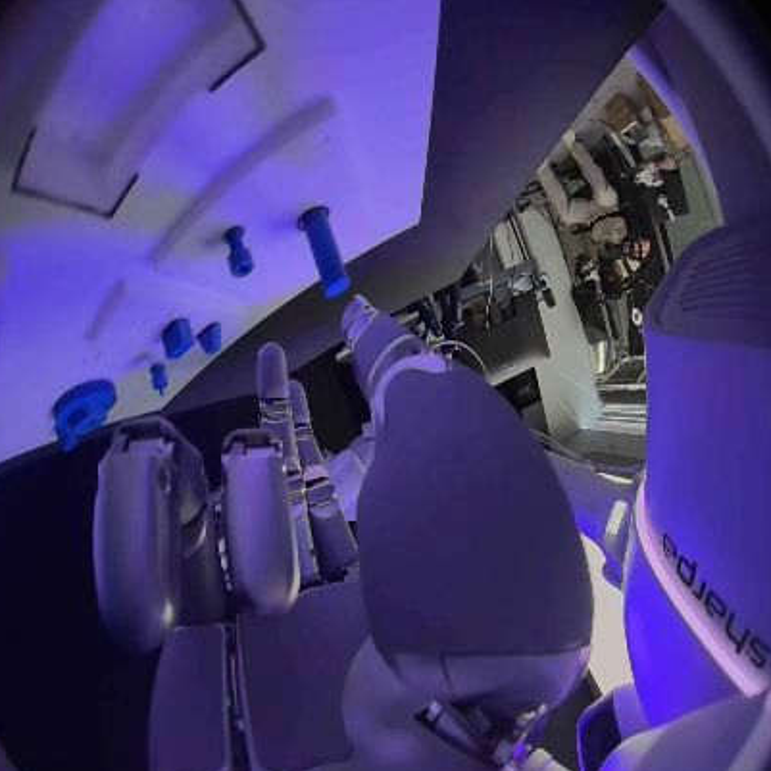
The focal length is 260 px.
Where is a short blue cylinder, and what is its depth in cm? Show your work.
Position in the image: (316, 222)
Endpoints: (311, 210), (337, 295)
Span in the image = √((337 - 311)² + (295 - 210)²) = 89 px
Physical span ≈ 4.7 cm
Distance from the camera = focal length · physical span / span in the image = 260 · 4.7 / 89 = 13.7 cm
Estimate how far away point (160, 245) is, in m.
0.09
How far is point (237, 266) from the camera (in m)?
0.11
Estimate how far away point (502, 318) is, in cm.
127.7
